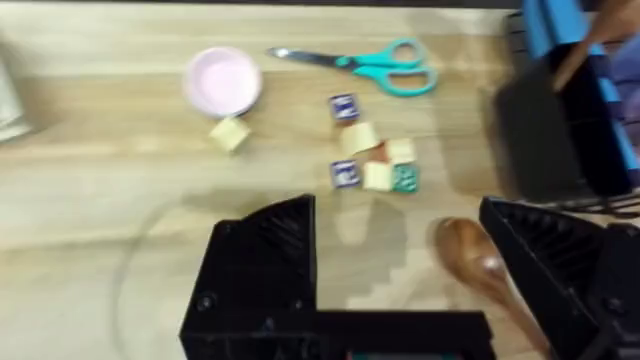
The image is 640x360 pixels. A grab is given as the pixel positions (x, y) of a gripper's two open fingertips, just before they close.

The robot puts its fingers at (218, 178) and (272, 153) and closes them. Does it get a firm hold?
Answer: No

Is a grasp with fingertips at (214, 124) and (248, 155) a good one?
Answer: Yes

